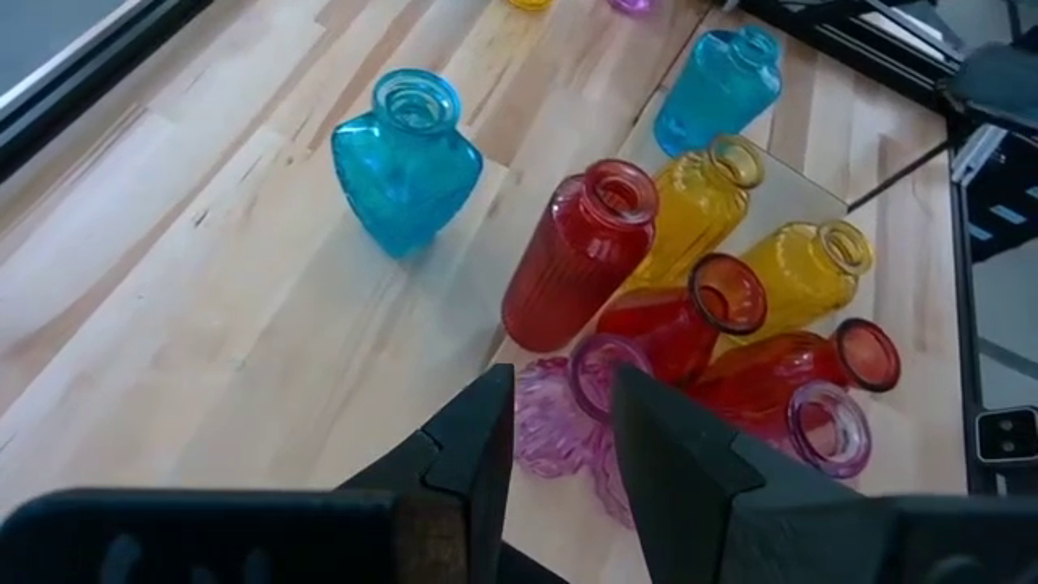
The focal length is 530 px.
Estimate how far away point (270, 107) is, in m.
0.395
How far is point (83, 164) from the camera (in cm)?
34.0
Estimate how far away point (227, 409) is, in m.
0.305
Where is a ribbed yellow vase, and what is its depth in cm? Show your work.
Position in the image: (808, 260)
Opposite edges: (772, 235), (814, 319)
Span in the image = sqrt((814 - 772)^2 + (319 - 235)^2) = 94 px
Physical span: about 5.6 cm
Depth = focal length * physical span / span in the image = 530 * 5.6 / 94 = 31.6 cm
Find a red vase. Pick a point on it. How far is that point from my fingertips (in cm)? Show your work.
Where the fingertips would meet: at (571, 388), depth: about 11.0 cm
Red vase: at (589, 245), depth: about 23.9 cm
Forward = object depth - fingertip depth = 23.9 - 11.0 = 12.9 cm
Right of the fingertips: about 2.0 cm
Down from the fingertips: about -4.2 cm
Total distance = sqrt(forward^2 + right^2 + down^2) = sqrt(12.9^2 + 2.0^2 + (-4.2)^2) = 13.7 cm
